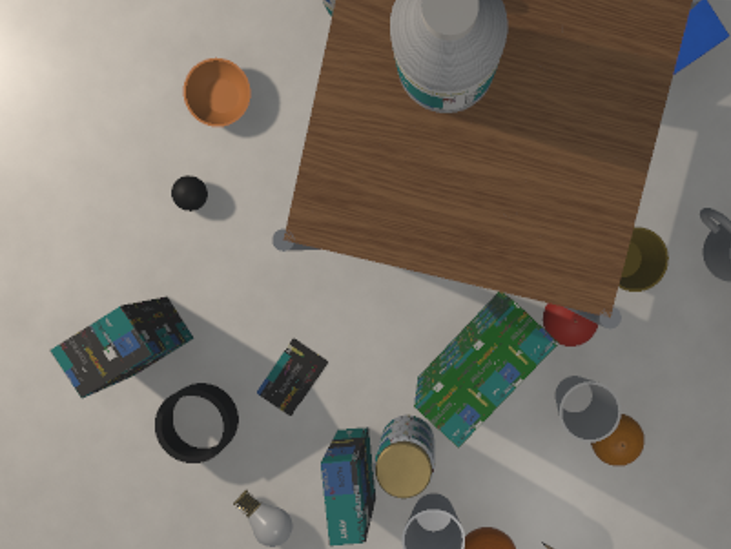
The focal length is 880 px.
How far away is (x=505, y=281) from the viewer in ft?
2.030

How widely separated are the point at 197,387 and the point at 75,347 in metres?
0.174

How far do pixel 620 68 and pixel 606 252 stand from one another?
126mm

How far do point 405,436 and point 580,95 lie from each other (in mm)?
489

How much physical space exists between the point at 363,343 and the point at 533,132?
544 millimetres

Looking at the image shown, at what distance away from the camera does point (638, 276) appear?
1.057 meters

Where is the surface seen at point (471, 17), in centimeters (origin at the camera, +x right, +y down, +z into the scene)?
(5.6, -13.4, 46.9)

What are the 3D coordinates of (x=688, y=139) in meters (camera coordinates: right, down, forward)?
(0.396, -0.165, 1.071)

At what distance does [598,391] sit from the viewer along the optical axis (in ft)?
3.430

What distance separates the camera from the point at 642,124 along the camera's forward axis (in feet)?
1.994

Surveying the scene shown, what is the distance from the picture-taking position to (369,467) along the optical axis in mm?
1068

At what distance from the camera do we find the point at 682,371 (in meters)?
1.081

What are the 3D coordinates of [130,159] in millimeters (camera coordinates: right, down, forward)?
(-289, -140, 1126)

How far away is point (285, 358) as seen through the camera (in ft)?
3.671

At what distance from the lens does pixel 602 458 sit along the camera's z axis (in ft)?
3.441

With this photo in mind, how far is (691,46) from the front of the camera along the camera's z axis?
1.019m
